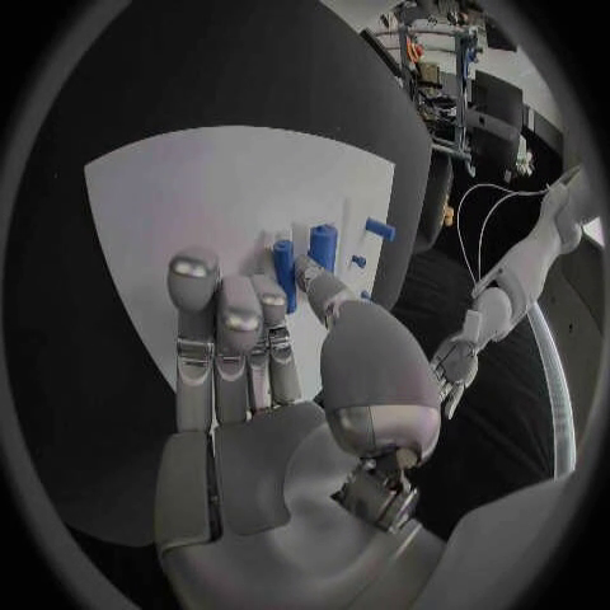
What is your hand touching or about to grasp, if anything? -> A blue cylinder
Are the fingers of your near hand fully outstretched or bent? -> The fingers are bent.
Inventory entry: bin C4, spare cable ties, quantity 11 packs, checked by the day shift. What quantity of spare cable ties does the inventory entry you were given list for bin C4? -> 11 packs
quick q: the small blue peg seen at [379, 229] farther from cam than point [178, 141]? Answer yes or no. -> yes
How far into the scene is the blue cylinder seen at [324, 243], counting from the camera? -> 5.6 inches
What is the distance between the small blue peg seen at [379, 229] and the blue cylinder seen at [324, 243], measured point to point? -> 4.7 inches
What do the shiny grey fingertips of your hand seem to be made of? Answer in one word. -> Metal
